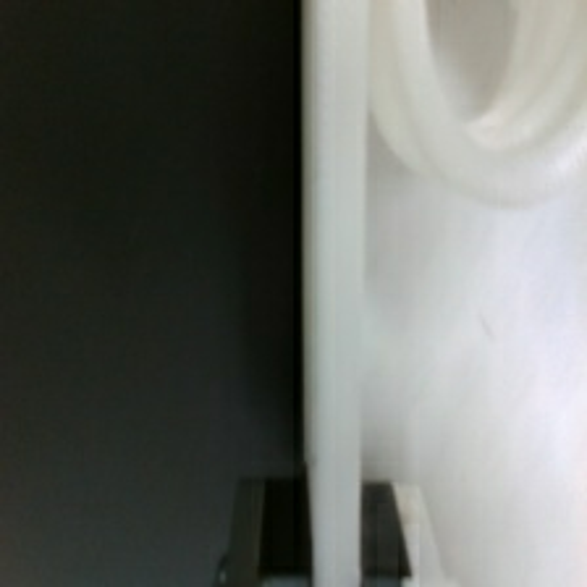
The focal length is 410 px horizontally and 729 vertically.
How far away does pixel (30,87) sit from the point where this was shot, in cm? Return JSON.
Answer: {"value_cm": 9}
How far away does pixel (82,289) sit from the point where this was shot, in cm? Return JSON.
Answer: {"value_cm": 9}
How far away does pixel (150,224) sit from the point where this was shot, in cm? Return JSON.
Answer: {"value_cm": 9}
